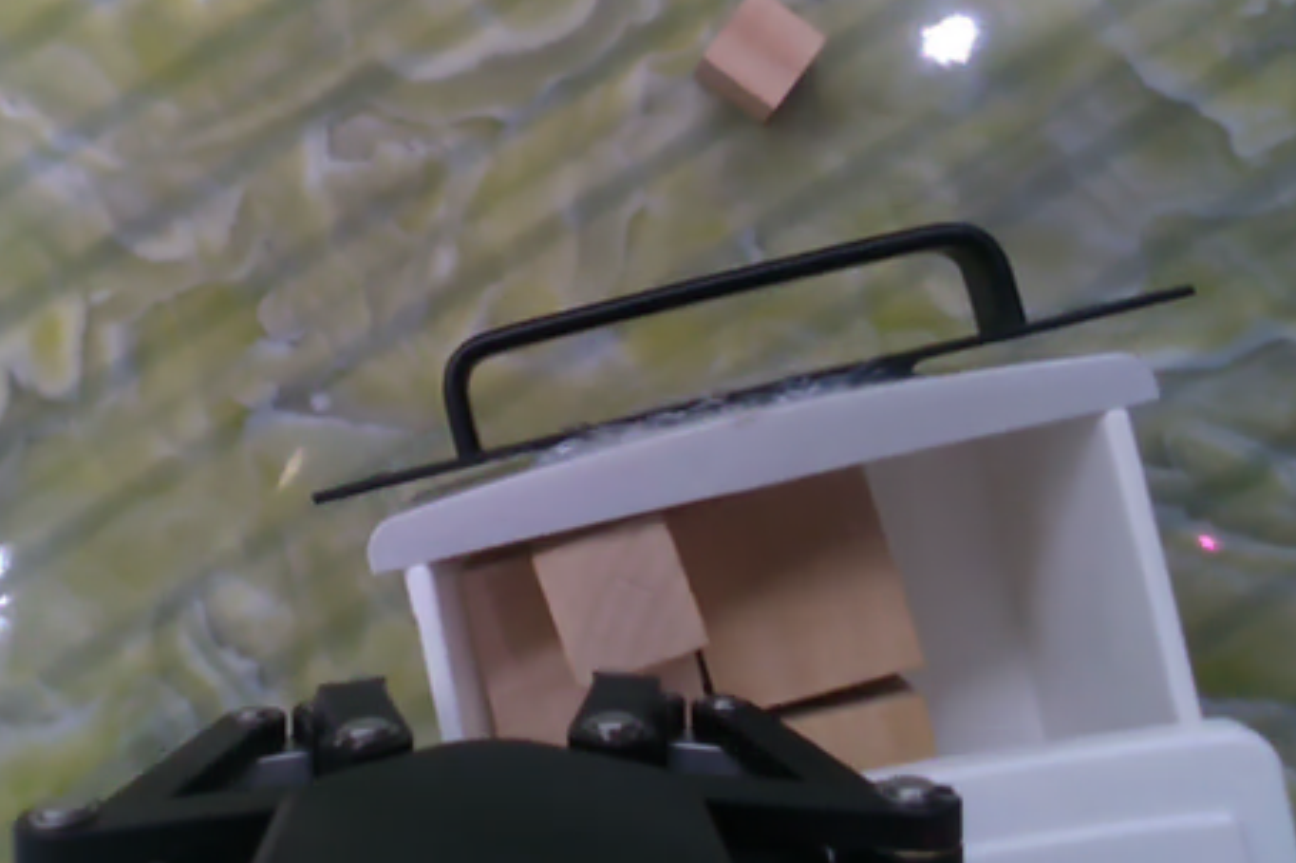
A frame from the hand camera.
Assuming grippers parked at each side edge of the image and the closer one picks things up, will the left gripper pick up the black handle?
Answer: no
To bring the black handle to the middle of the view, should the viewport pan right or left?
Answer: right
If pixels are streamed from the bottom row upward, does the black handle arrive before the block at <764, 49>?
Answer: yes
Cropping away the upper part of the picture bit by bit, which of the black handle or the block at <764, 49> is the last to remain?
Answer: the black handle
